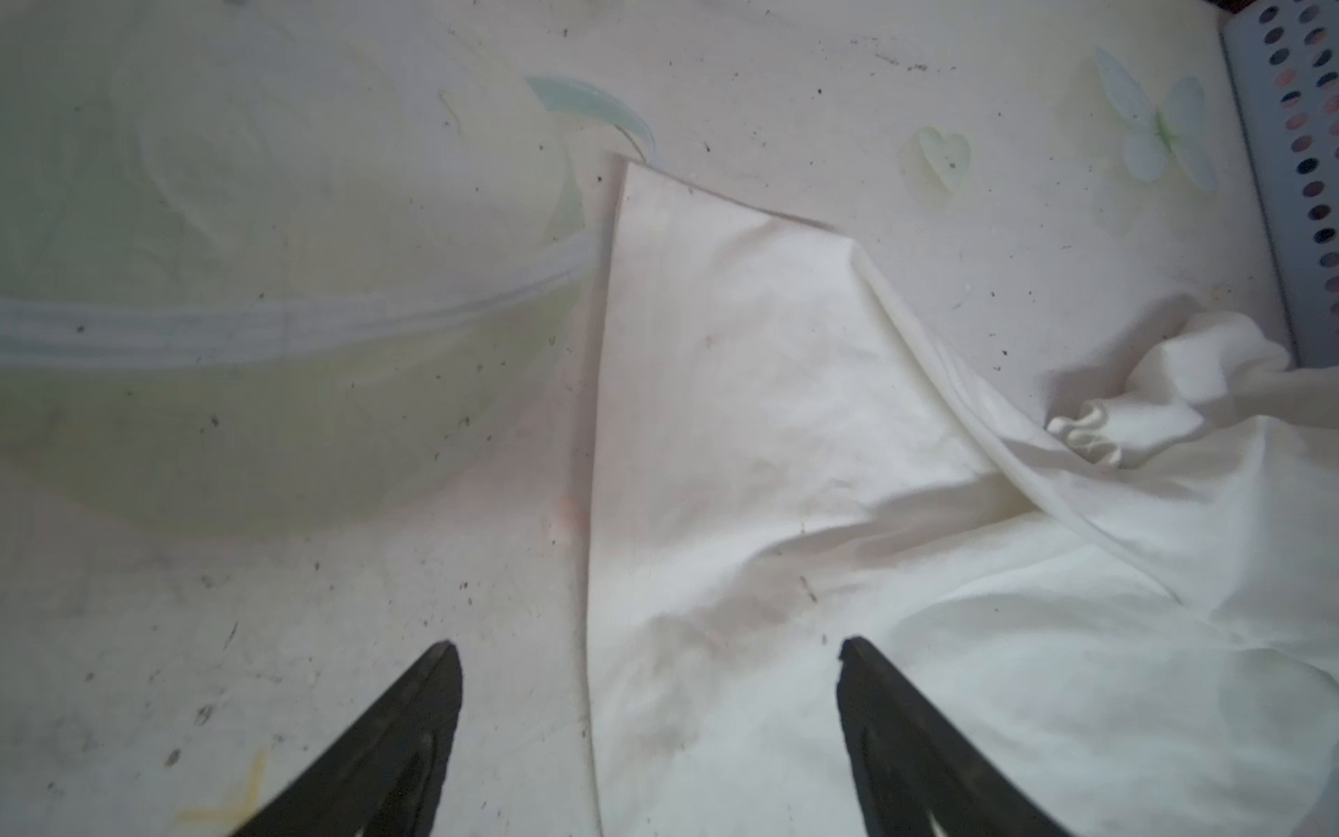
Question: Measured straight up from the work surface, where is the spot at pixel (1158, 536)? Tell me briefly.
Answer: It's 0.7 inches up.

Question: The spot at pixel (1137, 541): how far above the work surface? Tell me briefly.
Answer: It's 0.7 inches up.

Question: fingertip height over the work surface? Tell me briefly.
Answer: I'd estimate 3.0 inches.

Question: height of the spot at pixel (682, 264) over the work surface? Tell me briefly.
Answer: Its height is 0.0 inches.

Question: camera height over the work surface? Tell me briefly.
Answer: The camera is at 6.9 inches.

